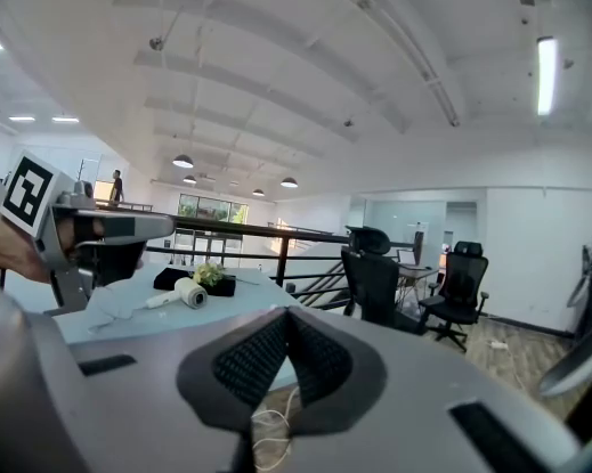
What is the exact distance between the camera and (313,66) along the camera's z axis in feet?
6.278

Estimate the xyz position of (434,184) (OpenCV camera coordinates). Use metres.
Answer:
(2.707, -0.968, 2.750)

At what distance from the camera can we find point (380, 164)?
3734 mm

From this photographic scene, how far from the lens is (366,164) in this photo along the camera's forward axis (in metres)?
4.064

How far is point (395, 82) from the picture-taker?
1970mm

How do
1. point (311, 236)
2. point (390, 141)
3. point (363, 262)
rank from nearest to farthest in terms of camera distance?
1. point (363, 262)
2. point (311, 236)
3. point (390, 141)

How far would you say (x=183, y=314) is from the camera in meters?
0.444

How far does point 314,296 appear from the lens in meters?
3.496

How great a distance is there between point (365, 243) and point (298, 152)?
5.222 metres

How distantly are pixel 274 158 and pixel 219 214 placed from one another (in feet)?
9.511

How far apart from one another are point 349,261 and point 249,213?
5.637 meters

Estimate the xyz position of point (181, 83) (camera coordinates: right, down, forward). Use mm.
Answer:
(-2421, -3176, 2393)

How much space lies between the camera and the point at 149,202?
5.213 metres

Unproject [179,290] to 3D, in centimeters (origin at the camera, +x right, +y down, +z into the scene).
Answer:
(-38.6, 18.6, 50.3)

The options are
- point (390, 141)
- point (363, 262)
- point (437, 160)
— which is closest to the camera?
point (363, 262)

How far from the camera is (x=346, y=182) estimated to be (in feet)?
15.226

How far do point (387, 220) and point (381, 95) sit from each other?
378.4cm

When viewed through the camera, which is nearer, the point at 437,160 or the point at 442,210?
the point at 437,160

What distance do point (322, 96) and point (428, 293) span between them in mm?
4253

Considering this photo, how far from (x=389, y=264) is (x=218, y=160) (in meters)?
6.365

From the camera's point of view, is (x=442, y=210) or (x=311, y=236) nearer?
(x=311, y=236)

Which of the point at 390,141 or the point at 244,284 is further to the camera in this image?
the point at 390,141

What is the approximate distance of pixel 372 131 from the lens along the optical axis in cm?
371.3
